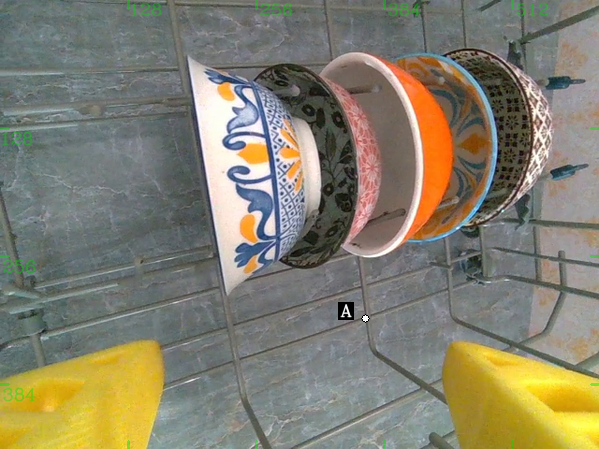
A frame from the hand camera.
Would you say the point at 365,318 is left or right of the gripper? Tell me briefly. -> Should be right.
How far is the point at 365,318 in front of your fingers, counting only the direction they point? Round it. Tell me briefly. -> 8 inches along the approach axis.
